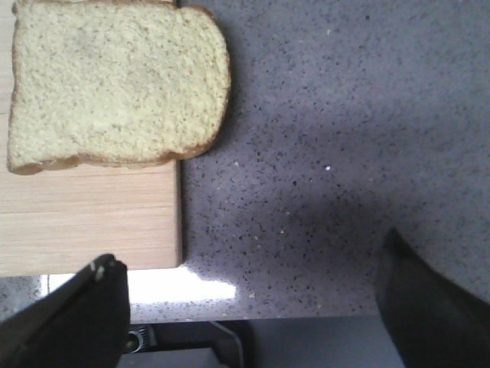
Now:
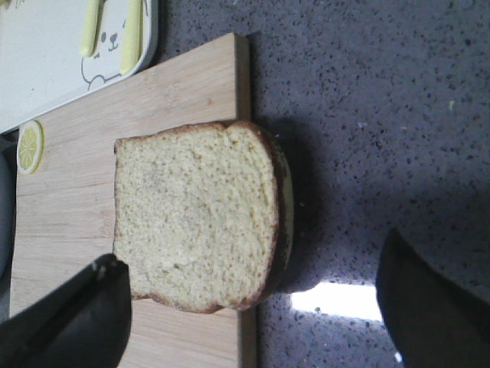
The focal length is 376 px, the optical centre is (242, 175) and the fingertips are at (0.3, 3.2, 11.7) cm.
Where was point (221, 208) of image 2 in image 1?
[173, 74]
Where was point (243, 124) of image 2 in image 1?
[198, 8]
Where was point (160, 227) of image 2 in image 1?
[92, 90]
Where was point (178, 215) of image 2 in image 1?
[119, 78]
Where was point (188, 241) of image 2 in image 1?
[134, 101]
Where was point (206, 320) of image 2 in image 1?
[137, 179]
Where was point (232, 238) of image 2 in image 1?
[185, 98]
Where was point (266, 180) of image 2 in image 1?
[219, 54]
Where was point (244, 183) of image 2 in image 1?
[198, 55]
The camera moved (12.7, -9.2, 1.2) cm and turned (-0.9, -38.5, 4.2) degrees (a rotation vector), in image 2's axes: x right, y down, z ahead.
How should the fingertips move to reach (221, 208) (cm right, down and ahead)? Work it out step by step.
Match in image 1: (173, 74)
Lens distortion: small
Without the rotation = (173, 74) rotated by (0.9, 38.5, -4.2) degrees = (434, 52)
Shift in x = 434 - 221 = 213 px
Pixels from centre = 434 - 242 = 192 px
Depth = (focal length × move right - pixels from centre × move ahead) / shift = (376 × 12.7 - 192 × 1.2) / 213 = (4775.2 - 230.4) / 213 = 4544.8 / 213 = 21.3 cm
Right of the camera = (x - centre x) × depth / focal length = (221 - 242) × 21.3 / 376 = -1.2 cm
Down from the camera = (y - centre y) × depth / focal length = (208 - 175) × 21.3 / 376 = 1.9 cm
From the fingertips = (right, down, depth) - fingertips = (-1.2, 1.9, 21.3) - (0.3, 3.2, 11.7) = (-1.5, -1.3, 9.6) cm
Between the fingers? no
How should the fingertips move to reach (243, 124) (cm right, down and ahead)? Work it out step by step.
Match in image 1: (198, 8)
Lens distortion: small
Without the rotation = (198, 8) rotated by (0.9, 38.5, -4.2) degrees = (460, -32)
Shift in x = 460 - 243 = 217 px
Pixels from centre = 460 - 242 = 218 px
Depth = (focal length × move right - pixels from centre × move ahead) / shift = (376 × 12.7 - 218 × 1.2) / 217 = (4775.2 - 261.6) / 217 = 4513.6 / 217 = 20.8 cm
Right of the camera = (x - centre x) × depth / focal length = (243 - 242) × 20.8 / 376 = 0.1 cm
Down from the camera = (y - centre y) × depth / focal length = (124 - 175) × 20.8 / 376 = -2.8 cm
From the fingertips = (right, down, depth) - fingertips = (0.1, -2.8, 20.8) - (0.3, 3.2, 11.7) = (-0.2, -6.0, 9.1) cm
Between the fingers? no
